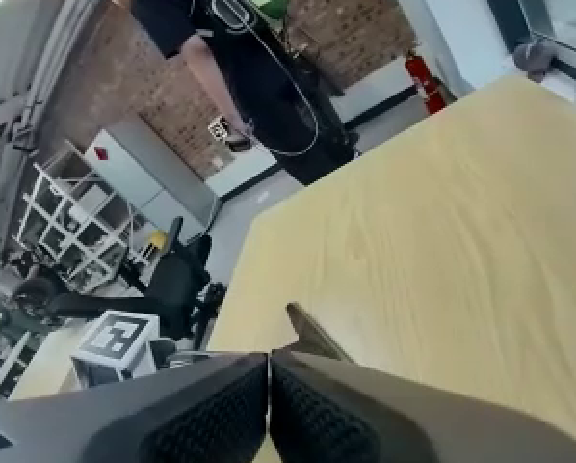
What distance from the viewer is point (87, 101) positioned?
260.9 centimetres

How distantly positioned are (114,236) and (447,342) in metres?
3.834

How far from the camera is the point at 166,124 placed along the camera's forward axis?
2739 millimetres

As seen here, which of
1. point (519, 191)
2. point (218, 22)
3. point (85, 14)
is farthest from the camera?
point (85, 14)

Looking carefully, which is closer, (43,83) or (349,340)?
(349,340)

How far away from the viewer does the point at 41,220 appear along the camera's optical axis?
11.093 ft

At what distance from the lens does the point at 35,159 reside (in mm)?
3105

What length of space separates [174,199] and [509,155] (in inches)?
110.33

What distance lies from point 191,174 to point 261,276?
2819 millimetres

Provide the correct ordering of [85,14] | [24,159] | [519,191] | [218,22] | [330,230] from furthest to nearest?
[24,159]
[85,14]
[218,22]
[330,230]
[519,191]

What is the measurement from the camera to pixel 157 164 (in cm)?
267.9

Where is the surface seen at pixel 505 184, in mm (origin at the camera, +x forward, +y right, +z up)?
(282, 243, 48)

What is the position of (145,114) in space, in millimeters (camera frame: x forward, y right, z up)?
(2687, -1493, 1209)

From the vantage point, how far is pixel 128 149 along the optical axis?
244.7 cm

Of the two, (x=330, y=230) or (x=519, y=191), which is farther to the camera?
(x=330, y=230)

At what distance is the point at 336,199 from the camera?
507 millimetres

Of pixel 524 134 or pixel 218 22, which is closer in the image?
pixel 524 134

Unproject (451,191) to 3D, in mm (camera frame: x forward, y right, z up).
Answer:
(334, 203, 46)

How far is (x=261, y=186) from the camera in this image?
2.962m

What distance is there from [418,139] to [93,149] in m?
2.963

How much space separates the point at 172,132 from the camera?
279.1 cm

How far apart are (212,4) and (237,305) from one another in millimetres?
943

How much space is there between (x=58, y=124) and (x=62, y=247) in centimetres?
173.5
